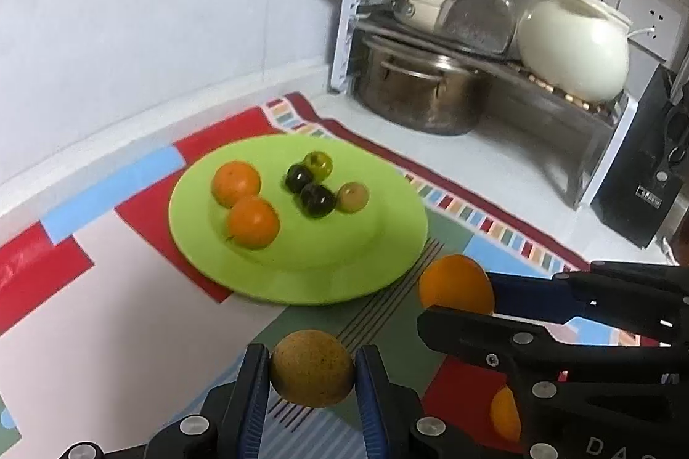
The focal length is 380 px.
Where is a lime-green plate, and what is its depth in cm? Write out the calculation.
Pixel: (192, 217)
Edges: (169, 219), (428, 219)
Apparent size = 428 - 169 = 259 px
True size ≈ 21.8 cm
Depth = focal length * true size / apparent size = 380 * 21.8 / 259 = 32.0 cm
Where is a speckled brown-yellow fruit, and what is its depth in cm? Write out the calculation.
Pixel: (312, 367)
Edges: (270, 369), (354, 369)
Apparent size = 354 - 270 = 84 px
True size ≈ 2.6 cm
Depth = focal length * true size / apparent size = 380 * 2.6 / 84 = 11.8 cm
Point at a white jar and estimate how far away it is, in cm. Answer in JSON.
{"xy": [571, 45], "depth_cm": 29.5}
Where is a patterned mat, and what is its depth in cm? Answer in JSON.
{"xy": [27, 395], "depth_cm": 18.9}
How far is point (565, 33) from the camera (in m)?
0.293
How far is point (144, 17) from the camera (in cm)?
27.2
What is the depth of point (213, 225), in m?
0.301
